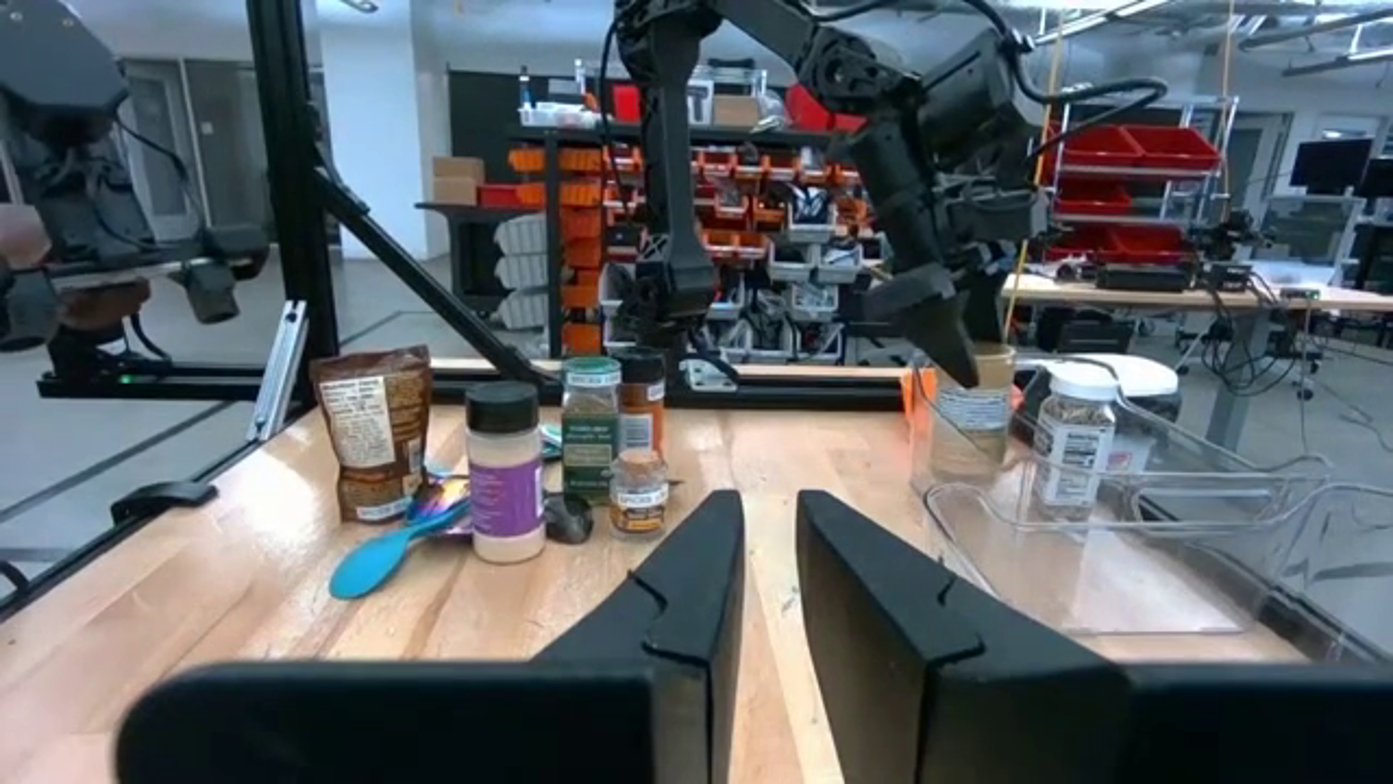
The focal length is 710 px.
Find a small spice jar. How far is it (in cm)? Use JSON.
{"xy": [640, 469], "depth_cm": 47.3}
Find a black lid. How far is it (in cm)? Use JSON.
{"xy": [501, 403], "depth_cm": 41.9}
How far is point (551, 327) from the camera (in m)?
2.600
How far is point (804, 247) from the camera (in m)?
2.261
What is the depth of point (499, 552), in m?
0.441
